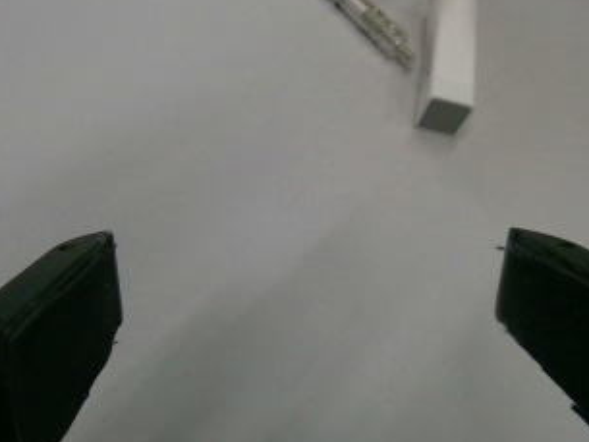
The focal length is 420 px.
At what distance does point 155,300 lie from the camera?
0.453 ft

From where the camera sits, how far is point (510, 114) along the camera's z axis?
205 millimetres

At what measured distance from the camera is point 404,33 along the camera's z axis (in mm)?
213

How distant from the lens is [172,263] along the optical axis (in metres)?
0.145

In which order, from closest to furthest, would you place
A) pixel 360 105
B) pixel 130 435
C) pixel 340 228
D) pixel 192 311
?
1. pixel 130 435
2. pixel 192 311
3. pixel 340 228
4. pixel 360 105

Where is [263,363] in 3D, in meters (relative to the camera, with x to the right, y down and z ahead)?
(-0.010, 0.046, 0.133)

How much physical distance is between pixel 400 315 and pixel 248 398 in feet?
0.193

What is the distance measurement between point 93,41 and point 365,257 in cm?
16.3

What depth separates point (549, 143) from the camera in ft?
0.650

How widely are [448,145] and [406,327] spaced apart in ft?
0.288

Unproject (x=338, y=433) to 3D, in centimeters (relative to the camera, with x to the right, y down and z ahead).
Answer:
(1.3, 6.4, 12.6)

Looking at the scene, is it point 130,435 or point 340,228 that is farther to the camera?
point 340,228

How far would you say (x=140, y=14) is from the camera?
0.209m

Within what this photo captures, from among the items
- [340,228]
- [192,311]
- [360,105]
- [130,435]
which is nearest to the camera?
[130,435]

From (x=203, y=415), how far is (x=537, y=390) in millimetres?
107

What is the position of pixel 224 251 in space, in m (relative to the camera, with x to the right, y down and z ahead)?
(-0.025, 0.011, 0.150)

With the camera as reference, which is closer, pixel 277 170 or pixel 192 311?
pixel 192 311

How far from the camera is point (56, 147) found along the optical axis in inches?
6.42

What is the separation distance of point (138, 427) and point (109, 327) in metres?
0.055

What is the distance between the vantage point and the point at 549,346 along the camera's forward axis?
82 mm

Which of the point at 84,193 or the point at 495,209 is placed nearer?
the point at 84,193

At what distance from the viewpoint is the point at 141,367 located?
12.7 centimetres

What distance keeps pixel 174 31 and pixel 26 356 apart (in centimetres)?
18.9
